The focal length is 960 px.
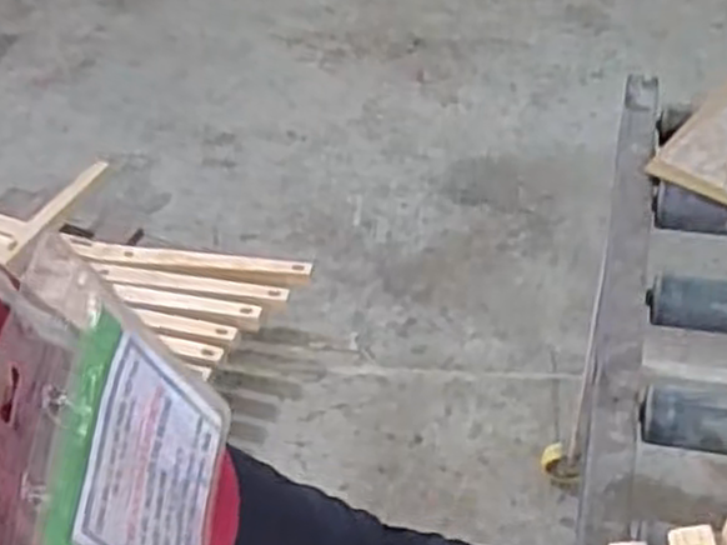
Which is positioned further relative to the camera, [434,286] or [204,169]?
[204,169]

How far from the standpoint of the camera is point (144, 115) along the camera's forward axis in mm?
2467

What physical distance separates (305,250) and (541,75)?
81.4 centimetres

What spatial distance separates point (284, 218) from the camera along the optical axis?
2156 mm

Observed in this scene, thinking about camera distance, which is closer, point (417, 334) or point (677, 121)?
point (677, 121)

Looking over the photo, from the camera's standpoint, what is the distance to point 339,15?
2659mm

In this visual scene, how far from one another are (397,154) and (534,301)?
569 mm

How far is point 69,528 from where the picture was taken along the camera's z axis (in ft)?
0.695

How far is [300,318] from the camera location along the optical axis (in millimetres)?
1875

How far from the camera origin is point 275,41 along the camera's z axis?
2.547 m

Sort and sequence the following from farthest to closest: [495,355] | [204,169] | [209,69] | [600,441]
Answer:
[209,69], [204,169], [495,355], [600,441]

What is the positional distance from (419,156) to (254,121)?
0.427 m

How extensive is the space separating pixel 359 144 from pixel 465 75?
0.331 m

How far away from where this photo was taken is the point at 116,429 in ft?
0.799

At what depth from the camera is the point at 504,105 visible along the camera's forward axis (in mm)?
2251

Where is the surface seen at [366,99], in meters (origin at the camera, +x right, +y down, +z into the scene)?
(0.009, -0.414, 2.323)

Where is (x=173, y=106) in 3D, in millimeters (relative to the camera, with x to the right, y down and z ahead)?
(-472, -410, 2417)

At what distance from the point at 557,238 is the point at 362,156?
48.3 cm

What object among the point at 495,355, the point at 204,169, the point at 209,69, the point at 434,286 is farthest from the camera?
the point at 209,69

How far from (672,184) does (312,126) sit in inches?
53.75

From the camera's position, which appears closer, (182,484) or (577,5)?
(182,484)

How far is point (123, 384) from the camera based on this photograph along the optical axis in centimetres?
25.1

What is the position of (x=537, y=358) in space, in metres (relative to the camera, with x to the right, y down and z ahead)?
(0.326, 0.160, 1.784)
